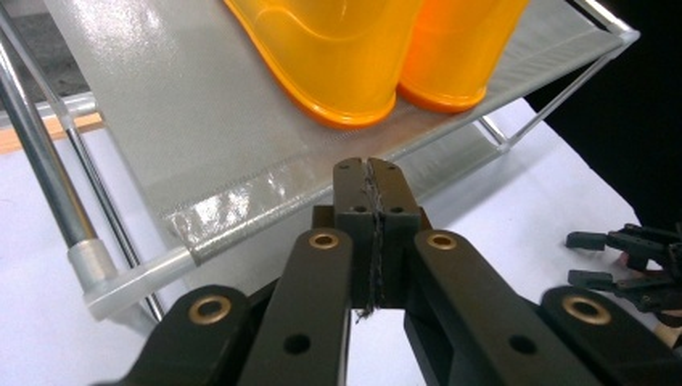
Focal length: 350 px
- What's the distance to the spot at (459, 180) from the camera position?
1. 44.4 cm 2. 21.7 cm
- 1.
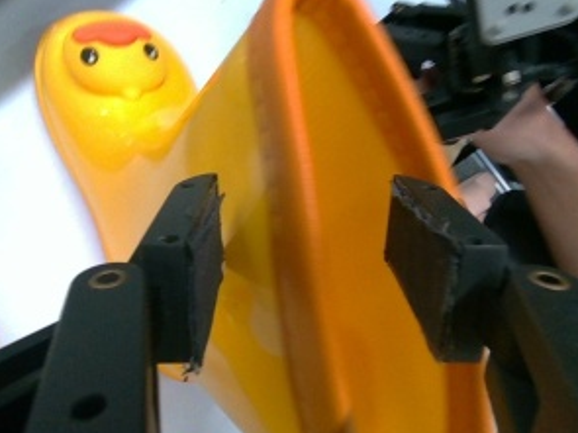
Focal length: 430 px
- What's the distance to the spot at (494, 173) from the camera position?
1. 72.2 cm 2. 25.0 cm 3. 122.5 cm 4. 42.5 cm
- 4.
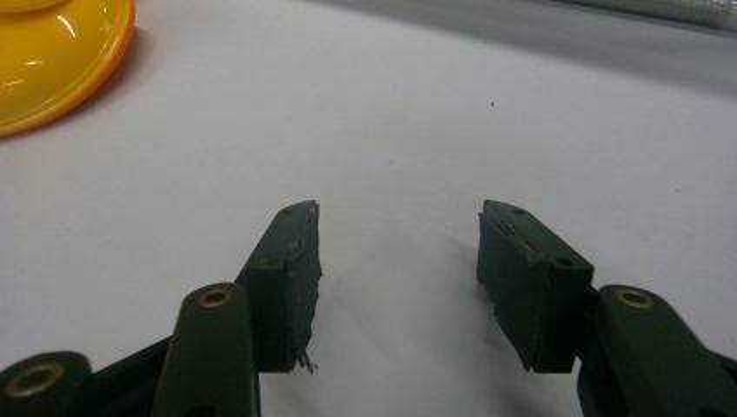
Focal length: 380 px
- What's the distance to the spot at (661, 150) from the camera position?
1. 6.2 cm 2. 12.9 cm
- 2.
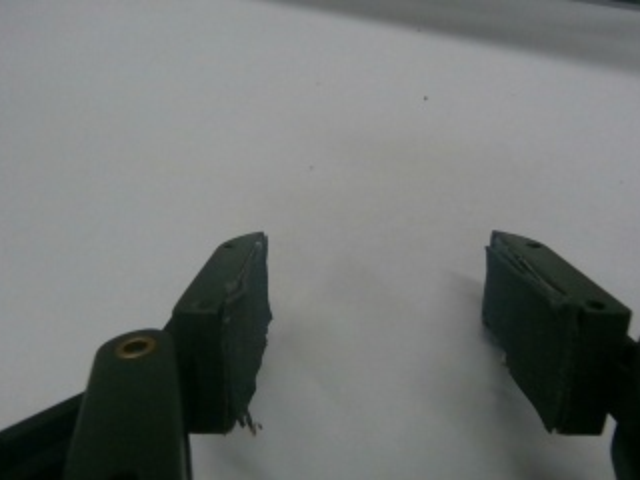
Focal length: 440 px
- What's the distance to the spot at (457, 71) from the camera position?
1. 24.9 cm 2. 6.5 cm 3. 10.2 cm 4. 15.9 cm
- 4.
